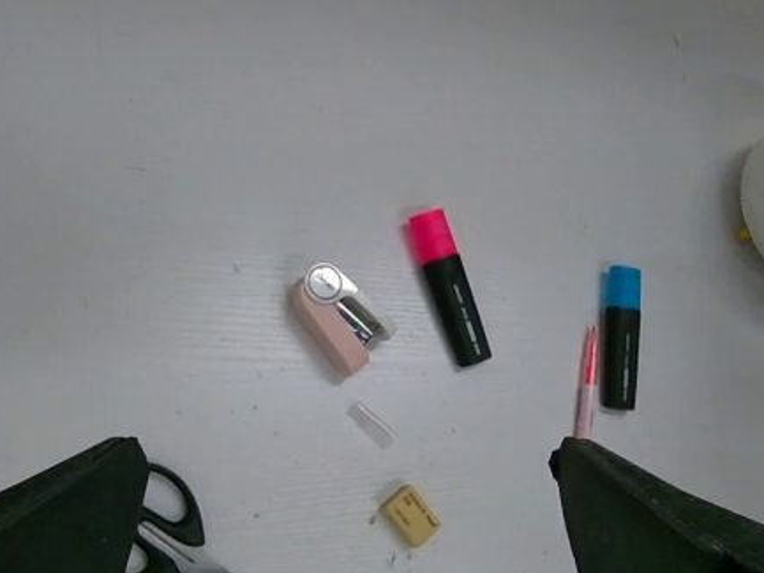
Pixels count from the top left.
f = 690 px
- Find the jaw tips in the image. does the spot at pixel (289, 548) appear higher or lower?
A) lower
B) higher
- A)
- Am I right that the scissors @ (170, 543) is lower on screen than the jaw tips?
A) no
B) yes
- B)
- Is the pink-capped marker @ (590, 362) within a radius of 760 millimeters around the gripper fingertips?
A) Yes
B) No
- A)
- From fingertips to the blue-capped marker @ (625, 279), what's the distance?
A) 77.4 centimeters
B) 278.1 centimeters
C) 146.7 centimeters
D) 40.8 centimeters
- D)
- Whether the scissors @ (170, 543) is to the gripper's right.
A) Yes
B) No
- B)
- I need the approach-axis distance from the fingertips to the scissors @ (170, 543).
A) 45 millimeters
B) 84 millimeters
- B)
